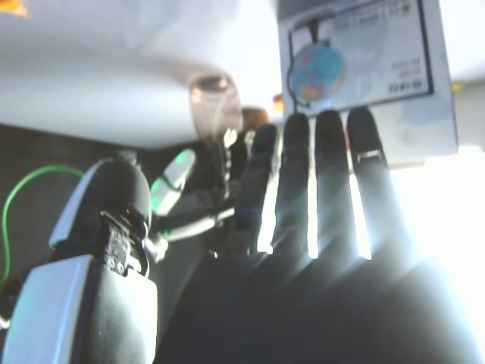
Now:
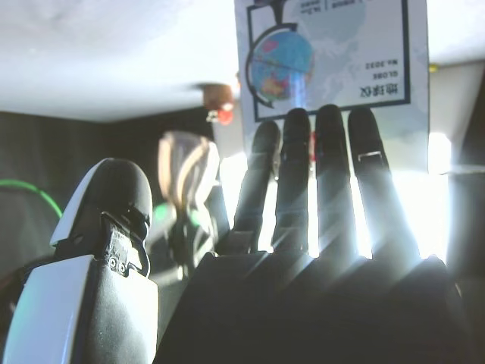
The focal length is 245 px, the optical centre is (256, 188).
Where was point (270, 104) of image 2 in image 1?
[308, 104]
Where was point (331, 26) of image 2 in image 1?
[359, 38]
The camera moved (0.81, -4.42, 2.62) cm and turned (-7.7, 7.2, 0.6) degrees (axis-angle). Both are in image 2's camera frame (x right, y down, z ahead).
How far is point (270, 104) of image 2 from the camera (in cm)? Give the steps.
Same point in image 1: (308, 104)
Lens distortion: small
Corrected for the turn = (308, 104) rotated by (7.7, -7.2, -0.6) degrees = (277, 67)
Parallax in y = 67 − 104 = -37 px
Pixels from centre = 67 − 188 = -121 px
Depth = (focal length × move down − pixels from centre × move ahead) ÷ parallax = (245 × (-4.42) − (-121) × 2.62) ÷ (-37) = (-1082.9 − (-317.02)) ÷ (-37) = -765.88 ÷ (-37) = 20.7 cm
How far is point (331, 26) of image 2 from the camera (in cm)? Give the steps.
Same point in image 1: (359, 38)
Lens distortion: small
Corrected for the turn = (359, 38) rotated by (7.7, -7.2, -0.6) degrees = (331, -4)
Parallax in y = -4 − 26 = -30 px
Pixels from centre = -4 − 188 = -192 px
Depth = (focal length × move down − pixels from centre × move ahead) ÷ parallax = (245 × (-4.42) − (-192) × 2.62) ÷ (-30) = (-1082.9 − (-503.04)) ÷ (-30) = -579.86 ÷ (-30) = 19.3 cm
